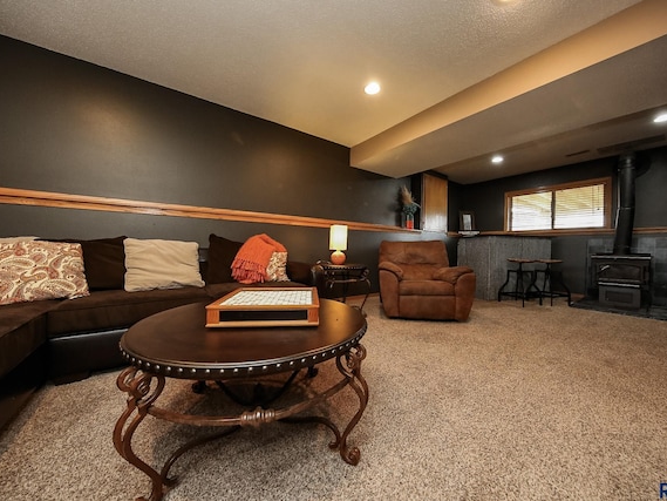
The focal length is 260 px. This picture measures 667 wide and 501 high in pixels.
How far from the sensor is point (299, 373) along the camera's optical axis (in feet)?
5.00

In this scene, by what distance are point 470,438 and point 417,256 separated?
2.46 meters

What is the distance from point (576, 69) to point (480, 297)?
314cm

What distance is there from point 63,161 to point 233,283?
63.4 inches

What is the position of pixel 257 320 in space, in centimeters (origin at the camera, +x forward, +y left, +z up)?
(96, 28, -26)

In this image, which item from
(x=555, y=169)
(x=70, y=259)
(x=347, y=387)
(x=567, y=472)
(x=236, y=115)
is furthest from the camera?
(x=555, y=169)

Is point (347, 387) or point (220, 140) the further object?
point (220, 140)

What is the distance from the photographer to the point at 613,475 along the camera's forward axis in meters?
0.86

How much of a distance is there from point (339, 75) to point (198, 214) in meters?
1.85

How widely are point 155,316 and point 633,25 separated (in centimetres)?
309

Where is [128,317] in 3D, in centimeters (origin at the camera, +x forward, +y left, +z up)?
(157, 123, -40)

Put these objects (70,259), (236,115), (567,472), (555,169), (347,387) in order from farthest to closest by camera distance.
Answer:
(555,169)
(236,115)
(70,259)
(347,387)
(567,472)

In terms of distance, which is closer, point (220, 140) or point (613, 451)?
point (613, 451)

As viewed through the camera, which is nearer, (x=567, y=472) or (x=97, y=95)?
(x=567, y=472)

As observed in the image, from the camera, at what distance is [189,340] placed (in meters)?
0.84

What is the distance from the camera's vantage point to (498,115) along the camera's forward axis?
2.35 metres

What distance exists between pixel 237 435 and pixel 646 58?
3141 mm

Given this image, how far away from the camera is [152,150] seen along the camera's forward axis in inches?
94.2

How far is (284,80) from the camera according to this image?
90.6 inches

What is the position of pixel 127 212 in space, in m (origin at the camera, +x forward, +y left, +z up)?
(2.28, 1.80, 0.33)

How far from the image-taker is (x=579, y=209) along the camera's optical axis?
13.9 feet

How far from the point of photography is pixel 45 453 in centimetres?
95

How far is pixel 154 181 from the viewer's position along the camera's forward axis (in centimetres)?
240
